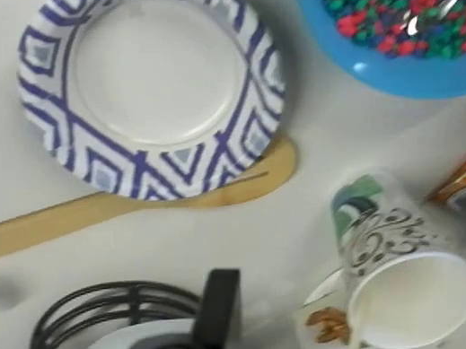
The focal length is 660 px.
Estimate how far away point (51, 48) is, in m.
0.367
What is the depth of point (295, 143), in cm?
46.1
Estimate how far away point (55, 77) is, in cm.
38.3
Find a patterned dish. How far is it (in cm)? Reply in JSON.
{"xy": [151, 85], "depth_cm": 41.1}
